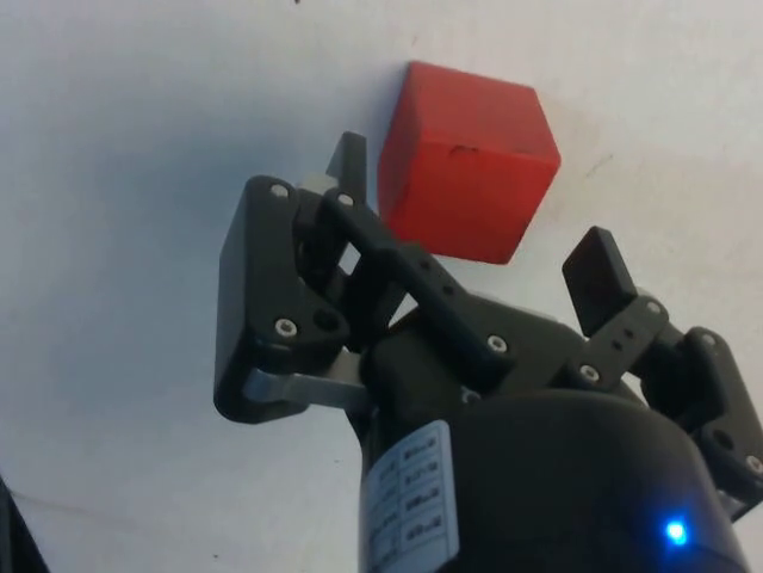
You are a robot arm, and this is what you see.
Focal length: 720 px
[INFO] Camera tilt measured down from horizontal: 46 degrees
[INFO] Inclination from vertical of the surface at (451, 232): 87 degrees
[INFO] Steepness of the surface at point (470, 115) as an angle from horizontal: 86 degrees
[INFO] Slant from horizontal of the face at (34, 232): 0 degrees
